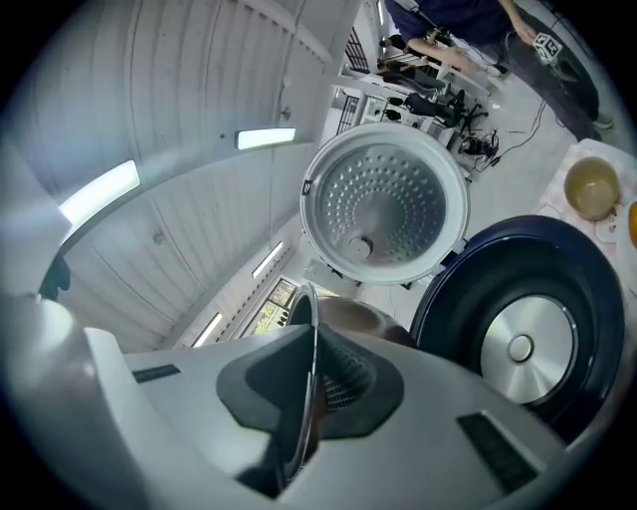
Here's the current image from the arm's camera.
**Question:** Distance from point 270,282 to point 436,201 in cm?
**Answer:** Around 478.0 centimetres

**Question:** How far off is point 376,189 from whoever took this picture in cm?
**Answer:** Around 21.5 centimetres

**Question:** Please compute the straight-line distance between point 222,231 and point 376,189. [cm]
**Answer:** Around 270.5 centimetres

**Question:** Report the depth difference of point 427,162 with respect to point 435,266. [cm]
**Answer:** Around -5.0 centimetres

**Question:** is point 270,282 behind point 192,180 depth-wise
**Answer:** Yes

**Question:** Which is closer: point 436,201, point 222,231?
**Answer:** Point 436,201

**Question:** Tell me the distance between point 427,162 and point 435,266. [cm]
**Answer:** Around 15.8 centimetres

